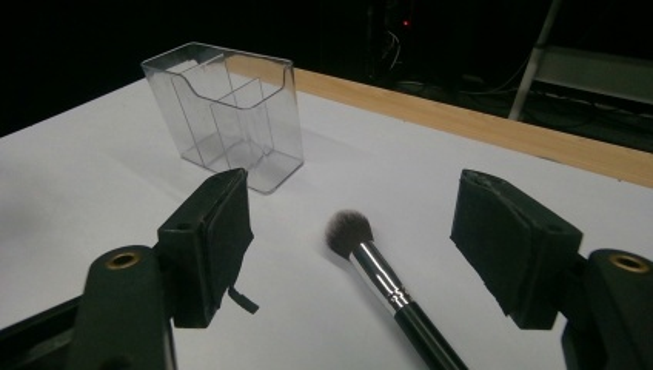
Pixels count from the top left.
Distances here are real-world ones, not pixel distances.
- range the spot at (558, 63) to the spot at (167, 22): 141 cm
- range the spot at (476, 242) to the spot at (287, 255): 18 cm
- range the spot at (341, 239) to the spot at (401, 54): 178 cm
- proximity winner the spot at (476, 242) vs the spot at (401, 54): the spot at (476, 242)
